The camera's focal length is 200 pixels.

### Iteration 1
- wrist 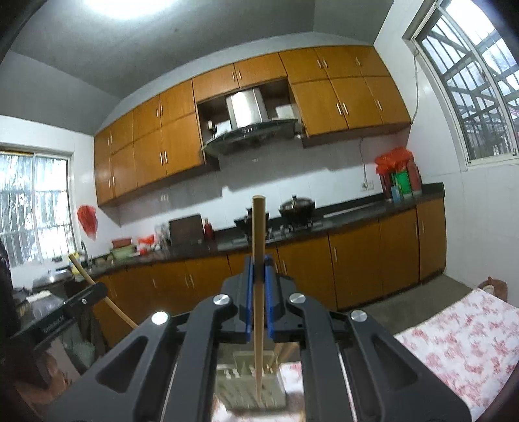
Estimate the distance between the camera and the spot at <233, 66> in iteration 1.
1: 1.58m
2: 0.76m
1: 1.58m

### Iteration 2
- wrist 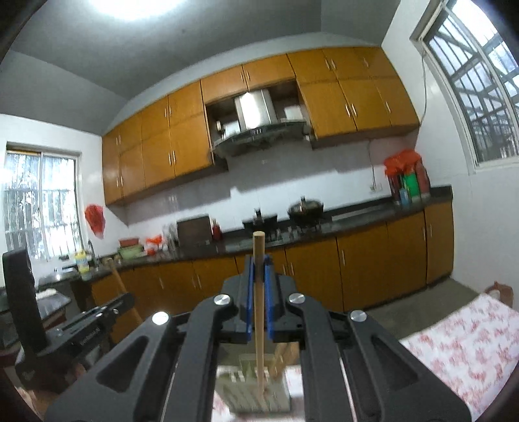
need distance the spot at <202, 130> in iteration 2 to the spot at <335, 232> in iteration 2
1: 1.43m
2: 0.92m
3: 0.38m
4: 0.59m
1: 1.43m
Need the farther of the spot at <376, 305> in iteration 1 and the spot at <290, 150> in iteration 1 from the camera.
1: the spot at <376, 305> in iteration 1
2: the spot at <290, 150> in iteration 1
2: the spot at <290, 150> in iteration 1
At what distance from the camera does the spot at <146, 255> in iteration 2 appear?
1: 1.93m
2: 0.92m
1: 1.93m
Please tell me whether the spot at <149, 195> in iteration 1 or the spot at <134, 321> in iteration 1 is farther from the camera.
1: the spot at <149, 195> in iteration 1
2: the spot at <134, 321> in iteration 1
1: the spot at <149, 195> in iteration 1
